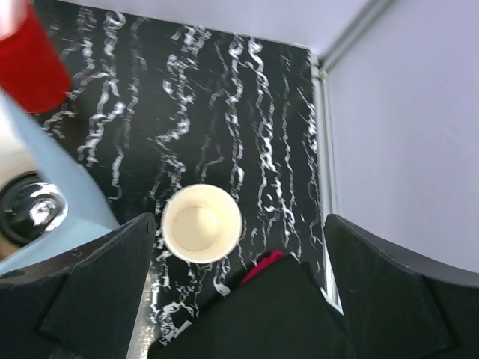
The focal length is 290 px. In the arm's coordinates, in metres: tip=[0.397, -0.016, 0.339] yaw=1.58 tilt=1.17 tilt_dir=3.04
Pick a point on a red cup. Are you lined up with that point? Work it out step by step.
Red cup: at (34, 76)
Going straight down, the gripper lands at: (193, 249)
Error right in the image ~ -0.214 m
Error up in the image ~ 0.215 m
Image right, in the arm's axes = (cos(yaw), sin(yaw)) = (cos(1.58), sin(1.58)) = (-0.009, 1.000)
Image up, in the arm's axes = (-sin(yaw), cos(yaw)) = (-1.000, -0.009)
Move = error right * image right + error up * image up = -0.214 * (-0.009, 1.000) + 0.215 * (-1.000, -0.009) = (-0.213, -0.216) m
Goal = tip + move = (0.397, -0.016) + (-0.213, -0.216) = (0.184, -0.232) m
Length of the move = sqrt((-0.213)**2 + (-0.216)**2) = 0.303 m
Lined up (within 0.02 m)? 0.303 >= 0.02, so no
